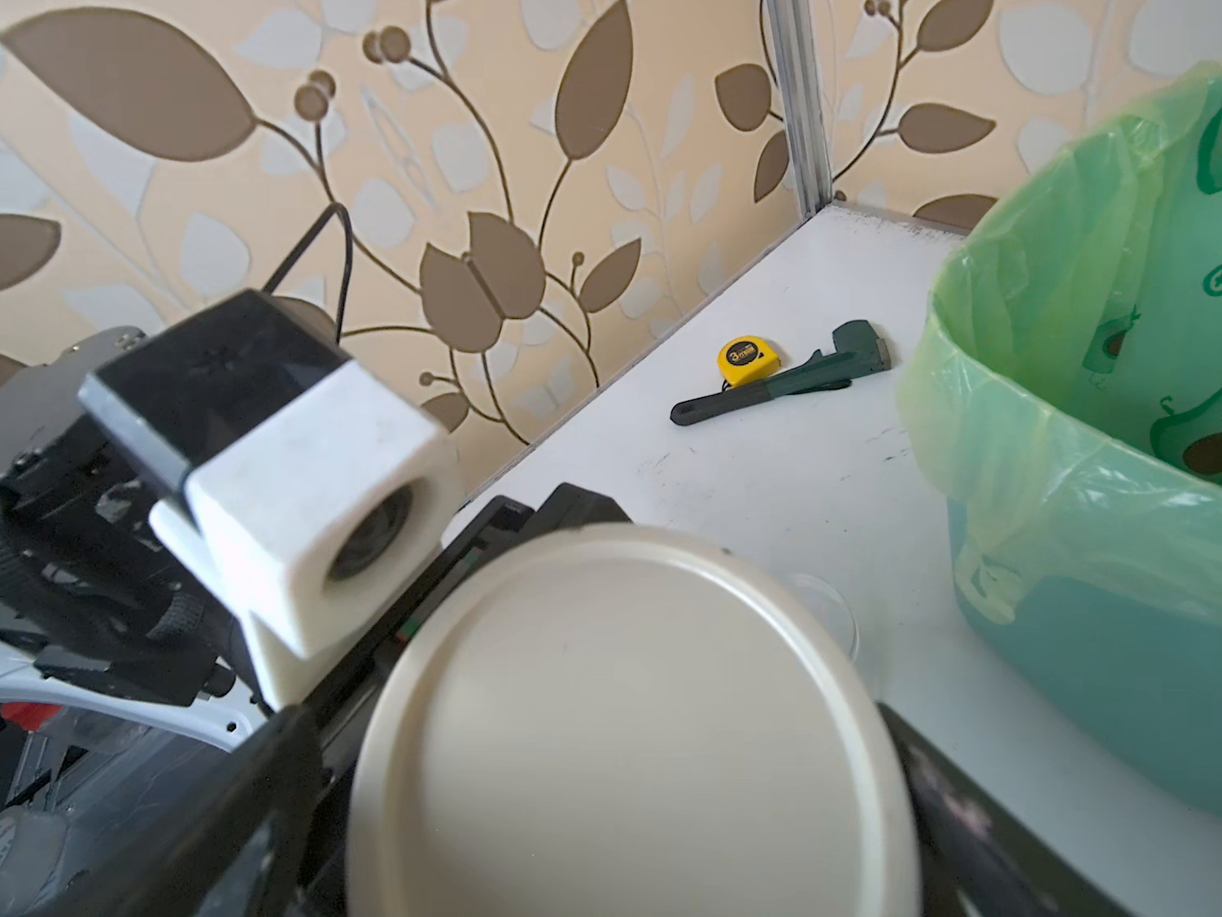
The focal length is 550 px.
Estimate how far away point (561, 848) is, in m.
0.09
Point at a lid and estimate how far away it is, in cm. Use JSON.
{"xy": [626, 793], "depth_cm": 8.6}
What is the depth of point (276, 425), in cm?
8.9
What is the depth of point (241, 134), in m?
0.49
